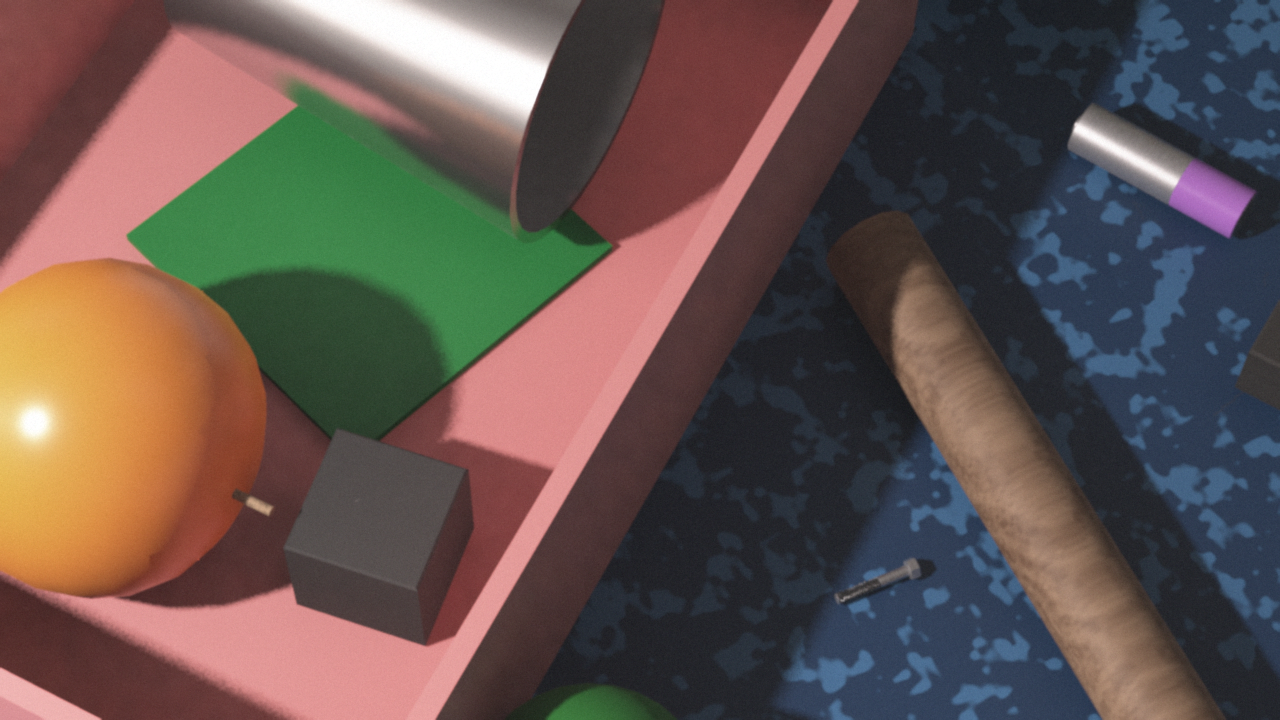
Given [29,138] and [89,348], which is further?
[29,138]

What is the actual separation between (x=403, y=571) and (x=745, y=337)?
0.12 metres

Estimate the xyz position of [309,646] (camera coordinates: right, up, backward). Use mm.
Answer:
(-81, -70, -695)

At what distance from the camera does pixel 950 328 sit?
714 millimetres

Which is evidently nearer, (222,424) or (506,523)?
(222,424)

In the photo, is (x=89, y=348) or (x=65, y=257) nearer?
(x=89, y=348)

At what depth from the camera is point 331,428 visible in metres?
0.72

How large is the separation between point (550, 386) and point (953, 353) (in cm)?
10.3

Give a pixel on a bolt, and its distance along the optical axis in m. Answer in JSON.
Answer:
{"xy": [881, 581], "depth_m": 0.704}

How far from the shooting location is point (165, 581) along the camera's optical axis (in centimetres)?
67.3

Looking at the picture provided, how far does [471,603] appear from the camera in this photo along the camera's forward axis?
2.300 feet

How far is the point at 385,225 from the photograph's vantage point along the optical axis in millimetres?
750

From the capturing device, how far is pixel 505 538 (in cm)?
71.0

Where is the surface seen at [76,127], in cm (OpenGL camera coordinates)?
(-15.2, 6.3, -76.7)

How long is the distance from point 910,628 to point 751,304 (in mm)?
96

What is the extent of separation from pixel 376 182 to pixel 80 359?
0.447 feet

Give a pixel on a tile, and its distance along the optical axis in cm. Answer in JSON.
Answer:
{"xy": [355, 272], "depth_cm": 74.3}

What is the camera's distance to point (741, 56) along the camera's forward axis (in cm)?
78.0

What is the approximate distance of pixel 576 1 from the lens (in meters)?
0.68
